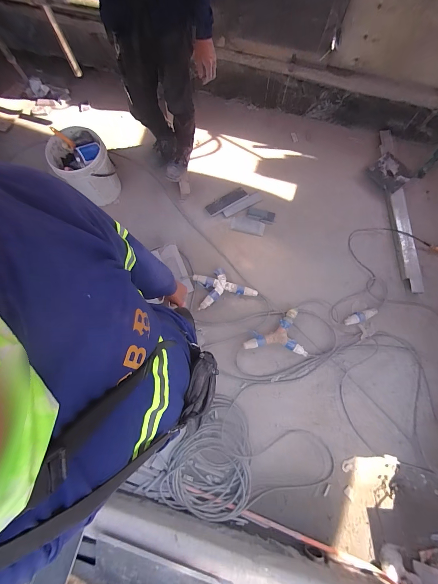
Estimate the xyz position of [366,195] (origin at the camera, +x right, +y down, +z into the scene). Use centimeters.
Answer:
(93.2, -61.0, 169.2)

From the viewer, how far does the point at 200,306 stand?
1514mm

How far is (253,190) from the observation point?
1.725 metres

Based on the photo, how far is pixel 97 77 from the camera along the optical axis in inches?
78.01

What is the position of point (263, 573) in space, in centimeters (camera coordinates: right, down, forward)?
(17.4, 110.0, 104.6)

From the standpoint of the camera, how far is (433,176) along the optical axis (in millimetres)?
1698

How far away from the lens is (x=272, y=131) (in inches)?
71.83

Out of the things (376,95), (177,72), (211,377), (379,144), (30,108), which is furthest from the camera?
(30,108)

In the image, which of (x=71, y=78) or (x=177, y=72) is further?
(x=71, y=78)

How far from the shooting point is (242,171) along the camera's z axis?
1783 mm

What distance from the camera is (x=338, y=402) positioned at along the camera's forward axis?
4.607ft

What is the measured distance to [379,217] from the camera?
1.652m

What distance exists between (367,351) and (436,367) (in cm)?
36.0

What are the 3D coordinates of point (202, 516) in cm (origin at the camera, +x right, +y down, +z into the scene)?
(-7.7, 104.2, 124.6)

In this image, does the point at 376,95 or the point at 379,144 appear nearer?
the point at 376,95

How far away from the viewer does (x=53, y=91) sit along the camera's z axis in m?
1.949

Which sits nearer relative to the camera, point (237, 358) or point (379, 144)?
point (237, 358)

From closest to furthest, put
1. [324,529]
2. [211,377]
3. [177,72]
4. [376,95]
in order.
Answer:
[211,377], [177,72], [324,529], [376,95]

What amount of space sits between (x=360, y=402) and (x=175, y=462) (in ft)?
3.229

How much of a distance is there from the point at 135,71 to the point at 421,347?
75.68 inches

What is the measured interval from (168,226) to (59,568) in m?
1.679

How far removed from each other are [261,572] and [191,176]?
6.600 ft

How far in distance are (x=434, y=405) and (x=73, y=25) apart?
3.114 meters
